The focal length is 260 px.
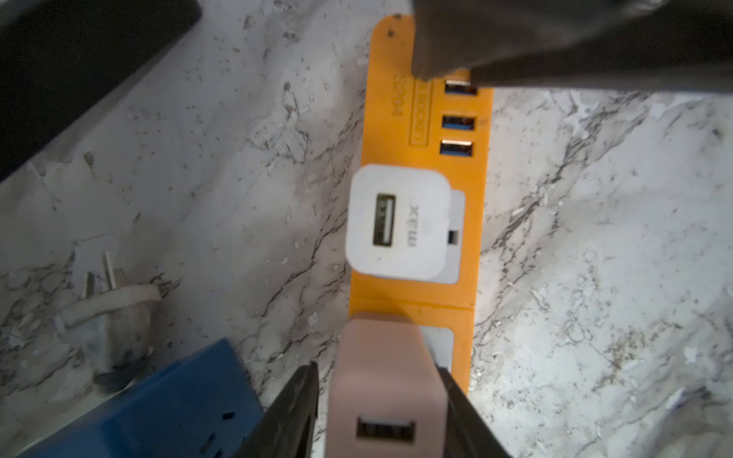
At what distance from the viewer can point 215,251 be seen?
133mm

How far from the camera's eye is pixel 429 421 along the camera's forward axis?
0.060 metres

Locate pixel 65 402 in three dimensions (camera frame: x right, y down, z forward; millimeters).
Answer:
(-161, 84, 135)

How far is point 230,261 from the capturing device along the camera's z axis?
133 mm

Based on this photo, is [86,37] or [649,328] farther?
[649,328]

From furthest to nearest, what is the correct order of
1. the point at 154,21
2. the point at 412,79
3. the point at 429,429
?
1. the point at 154,21
2. the point at 412,79
3. the point at 429,429

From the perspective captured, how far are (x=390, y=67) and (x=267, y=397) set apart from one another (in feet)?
0.508

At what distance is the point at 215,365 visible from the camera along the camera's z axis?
114 millimetres

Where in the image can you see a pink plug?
(381, 389)

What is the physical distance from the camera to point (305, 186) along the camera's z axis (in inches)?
5.20

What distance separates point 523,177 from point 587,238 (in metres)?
0.043

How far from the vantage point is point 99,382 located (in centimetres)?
10.8

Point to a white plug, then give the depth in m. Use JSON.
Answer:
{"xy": [396, 222], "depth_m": 0.064}

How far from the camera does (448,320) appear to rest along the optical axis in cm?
9.7

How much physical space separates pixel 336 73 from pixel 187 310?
0.455ft

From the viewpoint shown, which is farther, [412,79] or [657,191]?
[657,191]

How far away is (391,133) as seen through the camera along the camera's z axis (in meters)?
0.095

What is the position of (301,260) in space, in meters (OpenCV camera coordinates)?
(-0.035, 0.013, 0.132)
